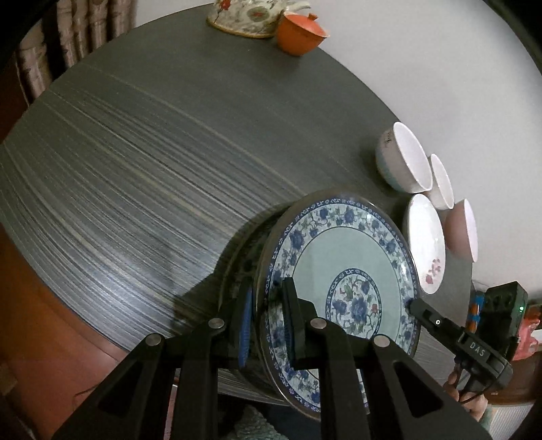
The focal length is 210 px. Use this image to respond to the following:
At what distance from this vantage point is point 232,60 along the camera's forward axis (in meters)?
0.23

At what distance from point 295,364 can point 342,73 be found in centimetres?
49.6

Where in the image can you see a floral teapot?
(250,17)

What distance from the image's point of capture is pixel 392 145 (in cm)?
24.7

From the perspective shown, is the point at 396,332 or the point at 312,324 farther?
the point at 396,332

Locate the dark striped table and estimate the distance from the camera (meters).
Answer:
(135, 169), 0.153 meters

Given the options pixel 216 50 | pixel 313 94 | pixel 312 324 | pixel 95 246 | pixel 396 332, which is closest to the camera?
pixel 312 324

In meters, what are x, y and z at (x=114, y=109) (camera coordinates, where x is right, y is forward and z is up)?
(-0.161, 0.149, 0.120)

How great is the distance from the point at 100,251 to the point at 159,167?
8.9 cm

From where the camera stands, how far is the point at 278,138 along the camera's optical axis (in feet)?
0.73

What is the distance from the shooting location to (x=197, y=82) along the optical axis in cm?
19.6

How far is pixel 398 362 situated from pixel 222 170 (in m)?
0.19

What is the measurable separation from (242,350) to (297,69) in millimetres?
377

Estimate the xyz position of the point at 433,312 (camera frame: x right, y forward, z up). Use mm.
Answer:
(181, 164, -97)

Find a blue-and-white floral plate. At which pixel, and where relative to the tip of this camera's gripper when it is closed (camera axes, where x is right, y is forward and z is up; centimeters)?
(342, 257), offset (6.2, 3.8, 0.8)

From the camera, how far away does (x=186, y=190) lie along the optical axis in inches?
6.69

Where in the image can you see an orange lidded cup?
(300, 32)

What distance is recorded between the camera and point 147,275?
0.14 m

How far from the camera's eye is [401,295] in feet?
0.61

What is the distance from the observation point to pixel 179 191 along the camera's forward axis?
16.7cm

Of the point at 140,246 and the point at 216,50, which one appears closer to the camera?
the point at 140,246
